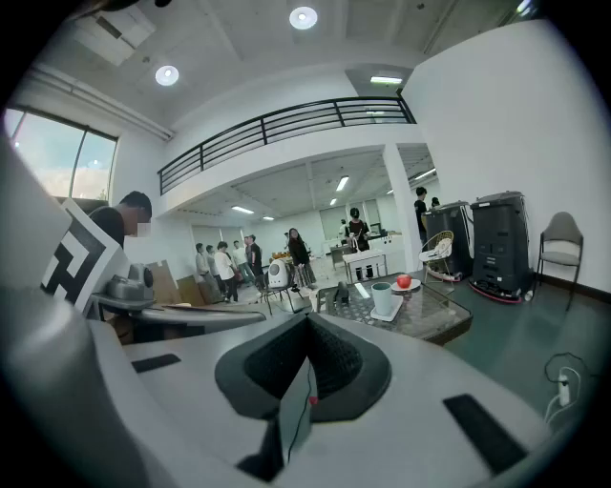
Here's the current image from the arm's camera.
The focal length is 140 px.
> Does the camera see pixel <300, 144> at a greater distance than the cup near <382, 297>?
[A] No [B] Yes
B
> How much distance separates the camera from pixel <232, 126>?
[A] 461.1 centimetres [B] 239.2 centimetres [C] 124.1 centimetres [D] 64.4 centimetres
B
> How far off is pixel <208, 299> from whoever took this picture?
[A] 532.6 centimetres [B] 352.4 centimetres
B
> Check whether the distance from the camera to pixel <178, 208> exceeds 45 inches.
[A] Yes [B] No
A
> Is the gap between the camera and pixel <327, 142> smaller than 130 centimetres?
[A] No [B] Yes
A
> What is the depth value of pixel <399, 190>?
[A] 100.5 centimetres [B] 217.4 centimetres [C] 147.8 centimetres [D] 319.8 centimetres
B
